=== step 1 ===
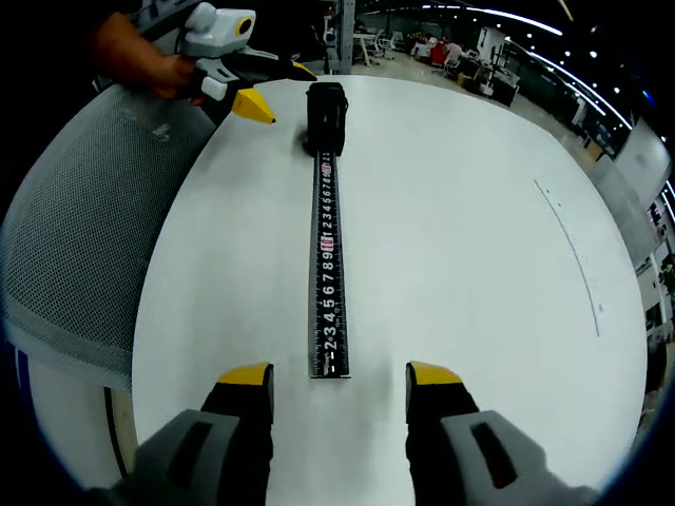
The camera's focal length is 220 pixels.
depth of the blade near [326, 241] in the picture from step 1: 0.181 m
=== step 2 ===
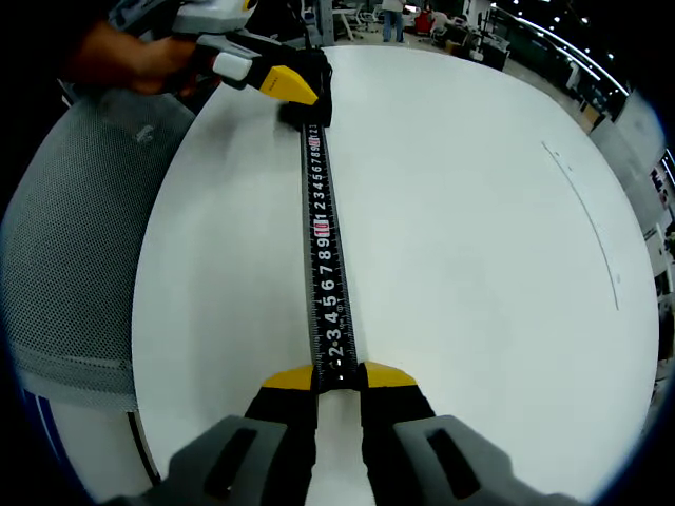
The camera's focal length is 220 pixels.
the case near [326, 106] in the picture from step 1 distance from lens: 0.205 m
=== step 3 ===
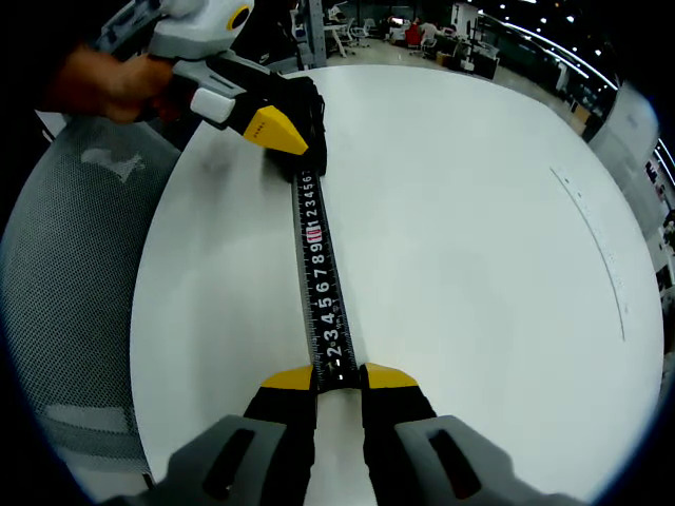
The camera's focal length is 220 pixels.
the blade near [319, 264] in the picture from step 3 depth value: 0.144 m
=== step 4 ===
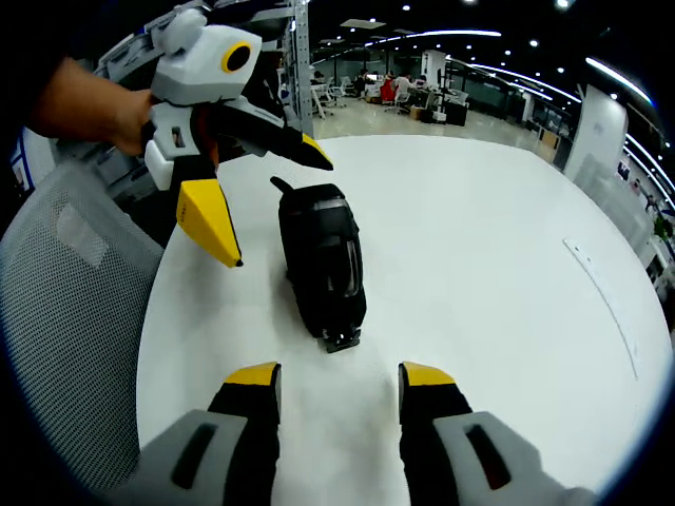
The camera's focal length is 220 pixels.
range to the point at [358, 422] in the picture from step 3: 0.110 m
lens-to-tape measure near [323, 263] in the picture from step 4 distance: 0.126 m
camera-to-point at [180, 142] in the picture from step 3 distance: 0.277 m
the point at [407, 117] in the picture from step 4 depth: 3.729 m
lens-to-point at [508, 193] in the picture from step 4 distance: 0.315 m
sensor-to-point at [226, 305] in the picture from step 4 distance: 0.179 m
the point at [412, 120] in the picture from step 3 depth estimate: 0.251 m
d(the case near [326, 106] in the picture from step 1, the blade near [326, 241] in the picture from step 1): 0.157 m
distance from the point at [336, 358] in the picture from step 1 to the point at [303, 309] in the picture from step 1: 0.049 m
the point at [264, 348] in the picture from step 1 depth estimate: 0.150 m
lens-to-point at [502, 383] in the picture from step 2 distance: 0.113 m
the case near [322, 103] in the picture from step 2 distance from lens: 0.185 m
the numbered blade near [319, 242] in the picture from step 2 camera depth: 0.141 m
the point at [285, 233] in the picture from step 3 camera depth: 0.174 m
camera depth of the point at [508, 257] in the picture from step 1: 0.194 m
